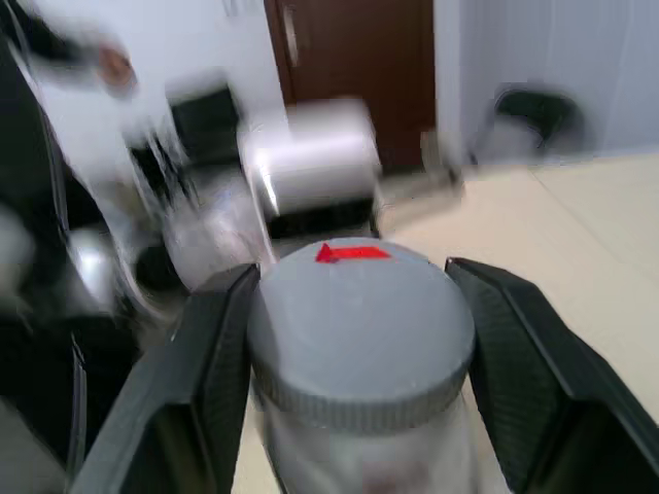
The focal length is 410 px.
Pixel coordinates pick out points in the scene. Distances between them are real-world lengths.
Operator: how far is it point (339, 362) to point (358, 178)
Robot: approximately 6.4 cm
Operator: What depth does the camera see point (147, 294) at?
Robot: approximately 28.7 cm
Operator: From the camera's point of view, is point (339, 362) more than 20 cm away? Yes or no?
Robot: no
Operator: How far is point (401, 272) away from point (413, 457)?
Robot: approximately 3.6 cm
